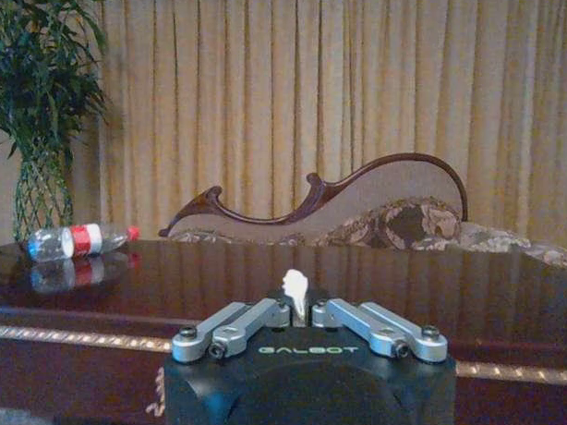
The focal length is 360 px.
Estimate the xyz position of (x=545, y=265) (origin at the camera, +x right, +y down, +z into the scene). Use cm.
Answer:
(50.3, 10.2, 69.4)

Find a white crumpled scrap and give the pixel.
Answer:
(294, 291)

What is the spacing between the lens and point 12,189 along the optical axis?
274.6 centimetres

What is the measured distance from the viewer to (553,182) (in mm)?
2360

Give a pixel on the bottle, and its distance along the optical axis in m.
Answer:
(75, 242), 0.702 m

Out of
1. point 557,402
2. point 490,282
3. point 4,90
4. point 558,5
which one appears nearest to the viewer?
point 557,402

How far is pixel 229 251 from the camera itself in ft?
2.512

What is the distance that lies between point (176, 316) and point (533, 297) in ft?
1.667

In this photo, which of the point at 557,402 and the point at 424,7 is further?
the point at 424,7

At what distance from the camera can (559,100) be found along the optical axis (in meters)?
2.309

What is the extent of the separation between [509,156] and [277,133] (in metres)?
1.547

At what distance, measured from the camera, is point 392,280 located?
59.8 centimetres

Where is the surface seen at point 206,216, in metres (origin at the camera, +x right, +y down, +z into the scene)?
(-0.441, 0.024, 2.069)

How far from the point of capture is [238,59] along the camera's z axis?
2.496 meters

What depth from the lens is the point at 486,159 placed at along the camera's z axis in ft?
7.823

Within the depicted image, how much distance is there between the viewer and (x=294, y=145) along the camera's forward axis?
99.12 inches

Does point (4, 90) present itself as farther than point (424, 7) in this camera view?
No

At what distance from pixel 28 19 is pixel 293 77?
1.612 meters

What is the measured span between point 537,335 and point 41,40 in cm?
271.6
